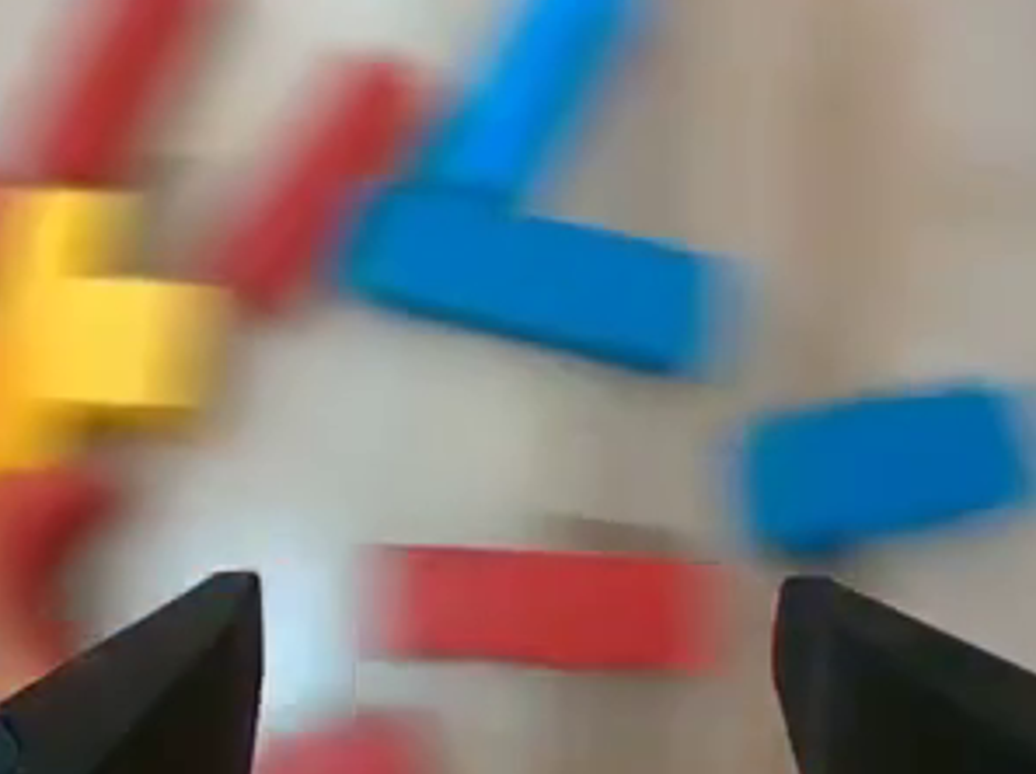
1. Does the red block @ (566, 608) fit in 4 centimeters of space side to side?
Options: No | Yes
Yes
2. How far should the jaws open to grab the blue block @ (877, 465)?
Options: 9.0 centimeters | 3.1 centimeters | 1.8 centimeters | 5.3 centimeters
3.1 centimeters
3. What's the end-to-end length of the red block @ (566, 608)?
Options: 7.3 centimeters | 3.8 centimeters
7.3 centimeters
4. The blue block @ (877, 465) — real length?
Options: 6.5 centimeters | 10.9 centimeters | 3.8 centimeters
6.5 centimeters
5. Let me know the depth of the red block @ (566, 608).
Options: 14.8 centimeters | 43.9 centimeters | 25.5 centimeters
25.5 centimeters
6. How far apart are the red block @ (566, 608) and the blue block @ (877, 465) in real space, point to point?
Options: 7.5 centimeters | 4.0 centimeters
7.5 centimeters
